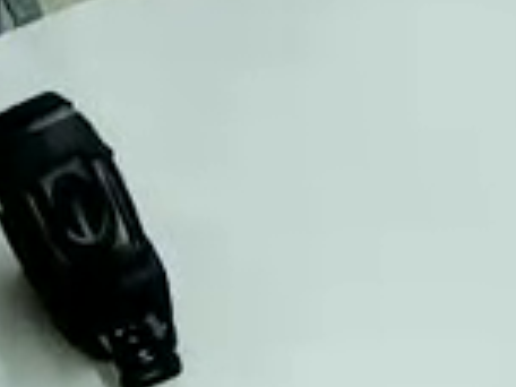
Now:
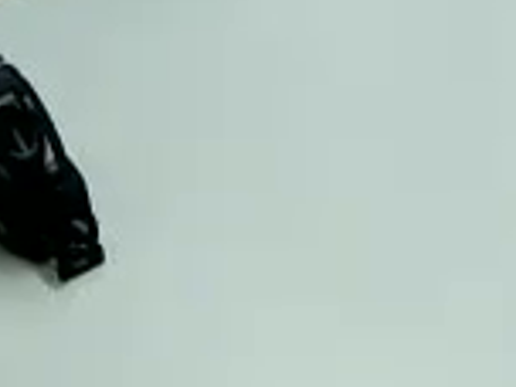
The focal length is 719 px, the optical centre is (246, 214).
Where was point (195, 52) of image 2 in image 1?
[314, 94]
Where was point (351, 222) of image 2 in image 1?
[492, 360]
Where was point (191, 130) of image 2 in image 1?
[303, 202]
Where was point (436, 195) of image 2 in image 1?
out of view
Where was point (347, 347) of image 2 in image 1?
out of view
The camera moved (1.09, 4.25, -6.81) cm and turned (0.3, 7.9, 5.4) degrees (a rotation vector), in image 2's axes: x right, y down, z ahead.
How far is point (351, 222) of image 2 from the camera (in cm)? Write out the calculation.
Match in image 1: (492, 360)
Lens distortion: too large to triangulate
Estimated depth: about 31.5 cm
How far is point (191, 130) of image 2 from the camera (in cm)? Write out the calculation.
Match in image 1: (303, 202)
Lens distortion: small
Without the rotation = (303, 202) rotated by (-0.3, -7.9, -5.4) degrees = (203, 205)
Disparity in y = 205 - 130 = 75 px
Pixels from centre = 205 - 214 = -9 px
Depth = (focal length * move down - pixels from centre * move ahead) / disparity = (719 * 4.25 - (-9) * (-6.81)) / 75 = (3055.75 - 61.29) / 75 = 2994.46 / 75 = 39.9 cm
